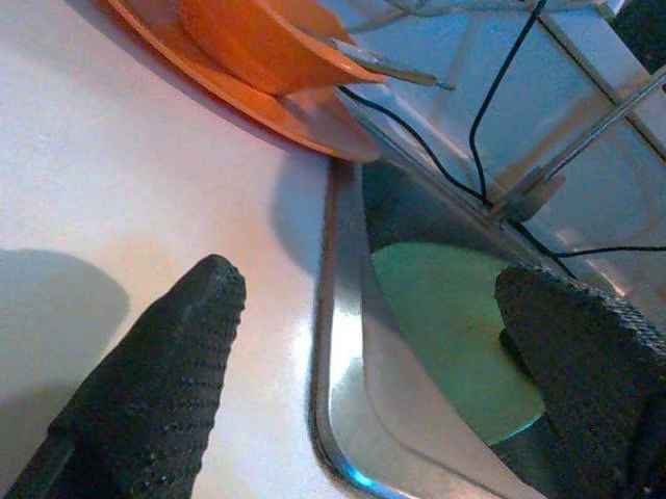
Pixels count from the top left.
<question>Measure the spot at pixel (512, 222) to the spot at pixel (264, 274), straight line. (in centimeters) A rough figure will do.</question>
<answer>52</answer>
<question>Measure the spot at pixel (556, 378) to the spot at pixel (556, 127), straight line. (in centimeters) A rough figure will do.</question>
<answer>53</answer>
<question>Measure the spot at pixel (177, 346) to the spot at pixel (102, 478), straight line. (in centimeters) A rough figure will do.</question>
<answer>2</answer>
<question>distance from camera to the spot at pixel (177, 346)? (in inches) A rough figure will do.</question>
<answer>3</answer>
